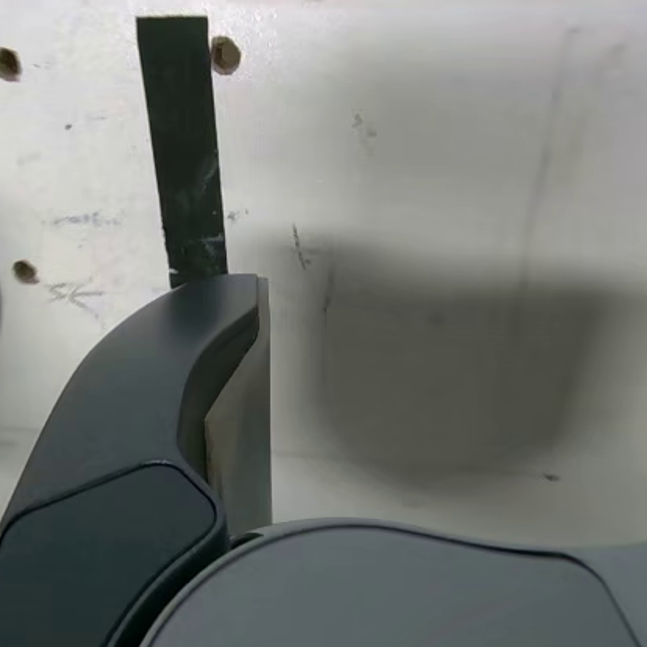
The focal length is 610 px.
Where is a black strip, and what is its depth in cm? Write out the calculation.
Position in the image: (182, 147)
Edges: (153, 152), (217, 146)
Size in pixels = √((217 − 153)² + (152 − 146)²) = 64 px
True size ≈ 1.9 cm
Depth = focal length × true size / size in pixels = 610 × 1.9 / 64 = 18.1 cm
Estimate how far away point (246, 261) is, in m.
0.188
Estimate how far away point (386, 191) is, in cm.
16.9
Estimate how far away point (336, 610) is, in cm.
5.6
